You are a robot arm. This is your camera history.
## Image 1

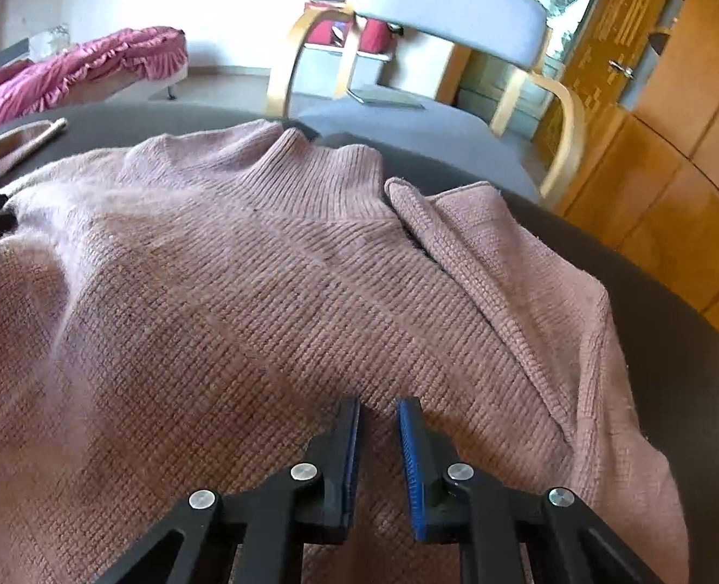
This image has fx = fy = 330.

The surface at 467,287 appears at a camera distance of 16cm.
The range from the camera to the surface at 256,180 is 19cm.
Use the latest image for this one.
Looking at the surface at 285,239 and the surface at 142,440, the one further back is the surface at 285,239.
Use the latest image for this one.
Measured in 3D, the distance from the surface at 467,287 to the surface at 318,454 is 11cm.
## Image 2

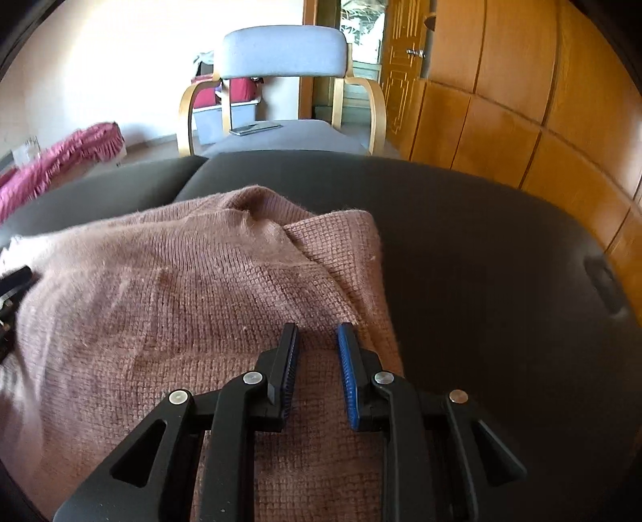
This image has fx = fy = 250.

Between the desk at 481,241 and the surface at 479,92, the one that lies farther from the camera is the surface at 479,92.
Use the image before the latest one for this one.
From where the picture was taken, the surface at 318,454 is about 9cm away.
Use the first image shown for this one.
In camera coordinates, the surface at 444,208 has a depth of 20cm.
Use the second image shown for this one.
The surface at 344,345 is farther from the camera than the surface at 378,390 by 3cm.
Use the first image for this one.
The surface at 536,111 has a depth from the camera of 251cm.
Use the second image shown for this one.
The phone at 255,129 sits 67cm from the camera.
